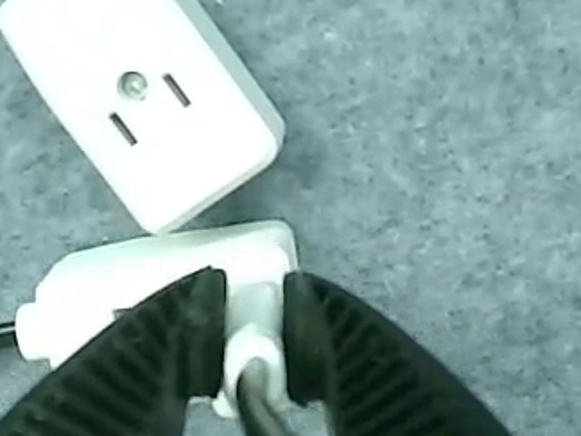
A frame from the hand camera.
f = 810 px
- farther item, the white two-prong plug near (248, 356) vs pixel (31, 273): Pixel (31, 273).
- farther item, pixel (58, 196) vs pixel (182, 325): Pixel (58, 196).
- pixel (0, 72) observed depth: 16 cm.
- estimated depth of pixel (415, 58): 15 cm.
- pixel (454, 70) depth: 15 cm.
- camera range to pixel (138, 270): 15 cm.
